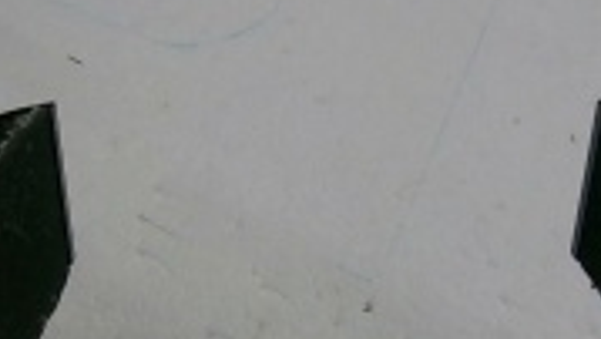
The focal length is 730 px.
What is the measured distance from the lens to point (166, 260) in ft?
0.623

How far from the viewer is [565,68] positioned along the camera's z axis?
269 mm

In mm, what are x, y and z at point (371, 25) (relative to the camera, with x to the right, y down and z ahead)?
(25, -52, 267)

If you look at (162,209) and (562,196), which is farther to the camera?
(562,196)

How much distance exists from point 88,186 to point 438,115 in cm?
11.4

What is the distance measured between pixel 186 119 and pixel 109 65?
3.3 centimetres

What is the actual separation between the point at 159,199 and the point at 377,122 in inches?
3.00

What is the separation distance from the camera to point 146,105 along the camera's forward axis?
0.223 metres

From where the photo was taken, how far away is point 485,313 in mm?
197

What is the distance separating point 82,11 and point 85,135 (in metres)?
0.057

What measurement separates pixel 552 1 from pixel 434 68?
2.81 inches

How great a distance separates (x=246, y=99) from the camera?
0.763 ft

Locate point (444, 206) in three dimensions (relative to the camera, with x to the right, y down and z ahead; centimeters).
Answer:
(4.2, 1.1, 21.8)

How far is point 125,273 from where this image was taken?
7.30 inches

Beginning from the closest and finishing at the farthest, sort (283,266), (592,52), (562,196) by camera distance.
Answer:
1. (283,266)
2. (562,196)
3. (592,52)

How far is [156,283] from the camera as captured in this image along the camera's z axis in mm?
185

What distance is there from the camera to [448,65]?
26.0cm

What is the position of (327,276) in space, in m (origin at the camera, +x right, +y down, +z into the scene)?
(0.007, 0.029, 0.196)

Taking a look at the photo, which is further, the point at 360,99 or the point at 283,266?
the point at 360,99

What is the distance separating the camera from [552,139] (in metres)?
0.245

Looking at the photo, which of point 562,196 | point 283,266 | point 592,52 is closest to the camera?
point 283,266

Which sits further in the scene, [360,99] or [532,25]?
[532,25]

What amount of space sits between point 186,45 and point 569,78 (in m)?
0.136
